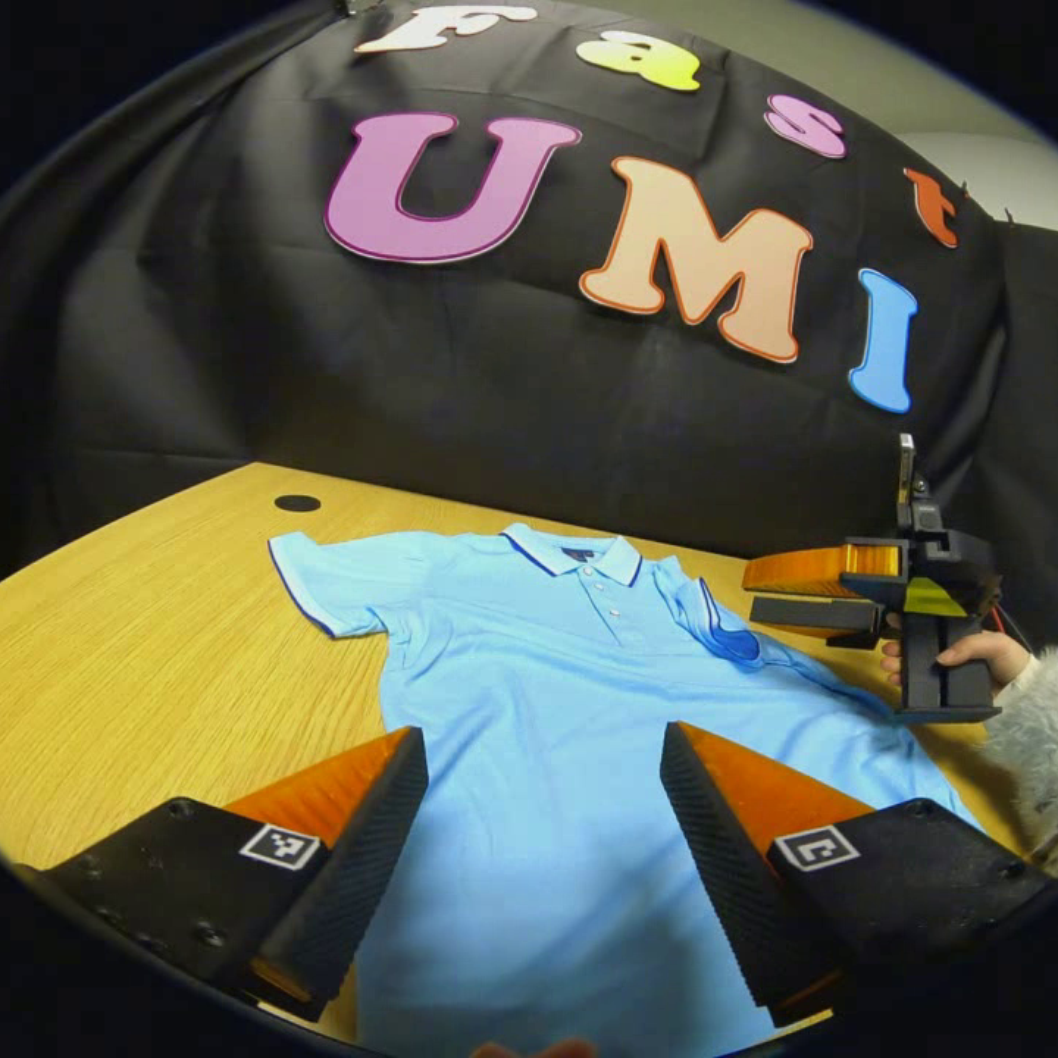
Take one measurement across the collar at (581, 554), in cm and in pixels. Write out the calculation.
Actual size ≈ 14.8 cm
Endpoints: (514, 545), (641, 563)
Size in the image = sqrt((641 - 514)^2 + (563 - 545)^2) = 128 px
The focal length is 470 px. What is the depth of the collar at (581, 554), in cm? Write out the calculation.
Depth = focal length * actual size / size in the image = 470 * 14.8 / 128 = 54.3 cm
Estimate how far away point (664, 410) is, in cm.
58.1
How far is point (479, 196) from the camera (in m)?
0.442
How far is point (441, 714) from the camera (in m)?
0.235
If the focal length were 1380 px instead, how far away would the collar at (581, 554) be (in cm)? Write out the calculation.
Depth = focal length * actual size / size in the image = 1380 * 14.8 / 128 = 159.6 cm
